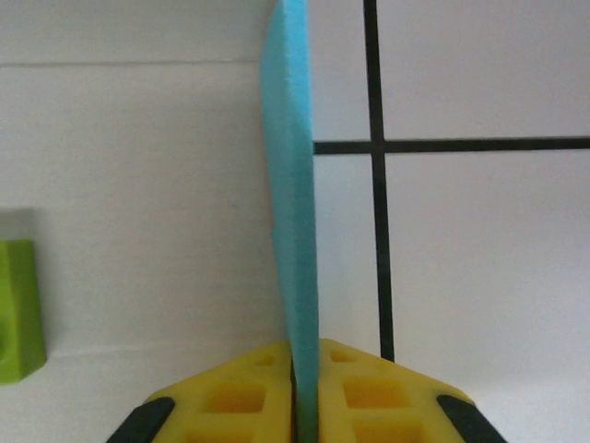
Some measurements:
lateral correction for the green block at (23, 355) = Left
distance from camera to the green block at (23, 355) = 3.4 inches
